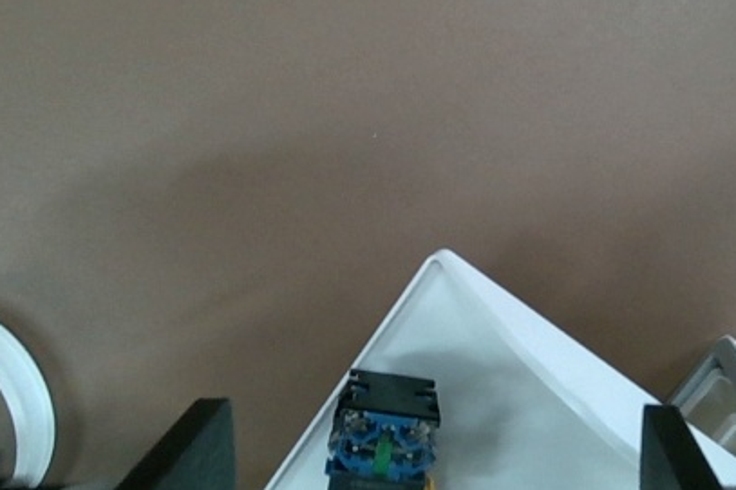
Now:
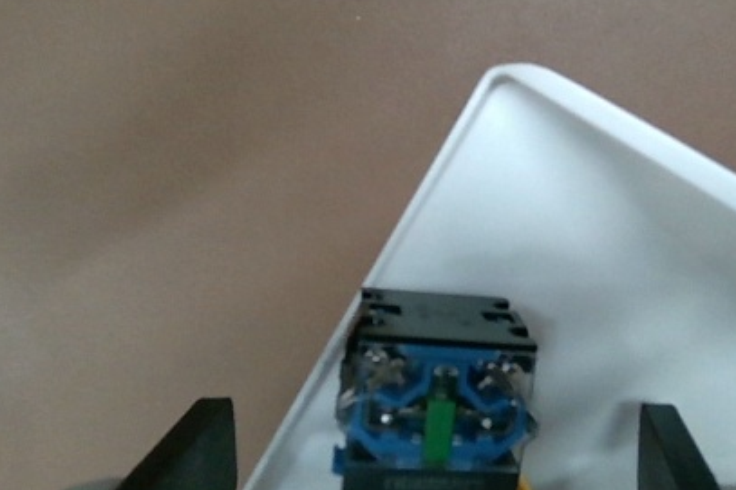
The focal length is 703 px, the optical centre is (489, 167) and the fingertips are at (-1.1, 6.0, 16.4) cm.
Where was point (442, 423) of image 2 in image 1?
[385, 454]
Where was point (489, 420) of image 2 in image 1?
[410, 454]
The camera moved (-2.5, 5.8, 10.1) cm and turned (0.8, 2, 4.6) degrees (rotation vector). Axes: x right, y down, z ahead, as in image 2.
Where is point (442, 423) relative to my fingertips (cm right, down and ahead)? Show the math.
Same point in image 1: (385, 454)
Lens distortion: too large to triangulate
Depth by eye ≈ 17.0 cm
Right of the camera = (x − centre x) × depth ÷ focal length = (442 − 489) × 17.0 ÷ 703 = -1.1 cm
Down from the camera = (y − centre y) × depth ÷ focal length = (423 − 167) × 17.0 ÷ 703 = 6.2 cm
Offset = (right, down, depth) − fingertips = (-1.1, 6.2, 17.0) − (-1.1, 6.0, 16.4) = (0.0, 0.2, 0.6) cm
Between the fingers? maybe
